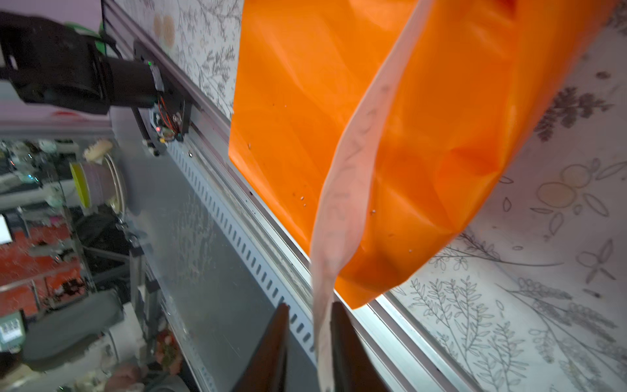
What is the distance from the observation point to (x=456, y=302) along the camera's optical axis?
138 millimetres

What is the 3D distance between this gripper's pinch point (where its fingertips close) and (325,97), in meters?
0.091

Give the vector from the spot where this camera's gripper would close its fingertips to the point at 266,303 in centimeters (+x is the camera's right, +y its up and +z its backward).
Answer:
(-5.2, -7.9, -17.4)

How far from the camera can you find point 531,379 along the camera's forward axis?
121 millimetres

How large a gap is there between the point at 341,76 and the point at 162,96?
34.2cm

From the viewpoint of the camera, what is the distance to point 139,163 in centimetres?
49.6

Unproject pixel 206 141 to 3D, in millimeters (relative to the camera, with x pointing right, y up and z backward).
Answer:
(-138, 62, -295)

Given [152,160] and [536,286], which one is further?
[152,160]

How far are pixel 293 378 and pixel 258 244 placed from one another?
15.3 centimetres

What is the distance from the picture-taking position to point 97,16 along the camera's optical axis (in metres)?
0.473

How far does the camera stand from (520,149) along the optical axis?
0.108m

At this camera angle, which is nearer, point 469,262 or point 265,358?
point 265,358

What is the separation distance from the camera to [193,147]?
31.7cm

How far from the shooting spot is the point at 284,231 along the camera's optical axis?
227mm

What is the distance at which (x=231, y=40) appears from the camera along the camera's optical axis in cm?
23.2

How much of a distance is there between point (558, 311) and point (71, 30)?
496mm

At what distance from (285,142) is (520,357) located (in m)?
0.171

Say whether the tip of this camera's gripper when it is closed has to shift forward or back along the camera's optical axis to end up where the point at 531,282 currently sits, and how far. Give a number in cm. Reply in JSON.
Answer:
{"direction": "forward", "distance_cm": 1.9}

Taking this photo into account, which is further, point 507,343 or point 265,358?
point 507,343

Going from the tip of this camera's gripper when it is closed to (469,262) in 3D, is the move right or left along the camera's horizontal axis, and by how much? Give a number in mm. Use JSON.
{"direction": "right", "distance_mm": 95}

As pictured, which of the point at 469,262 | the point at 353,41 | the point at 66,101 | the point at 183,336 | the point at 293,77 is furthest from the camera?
the point at 183,336

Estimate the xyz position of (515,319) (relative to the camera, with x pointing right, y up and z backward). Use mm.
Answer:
(113, -67, -121)

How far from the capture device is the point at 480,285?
0.420 ft

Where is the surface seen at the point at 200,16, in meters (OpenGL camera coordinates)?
(-0.128, 0.191, -0.258)

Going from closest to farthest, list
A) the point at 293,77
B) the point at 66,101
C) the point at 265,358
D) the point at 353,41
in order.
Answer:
the point at 265,358, the point at 353,41, the point at 293,77, the point at 66,101

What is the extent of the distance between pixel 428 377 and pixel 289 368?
0.542ft

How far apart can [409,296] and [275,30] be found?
0.574 feet
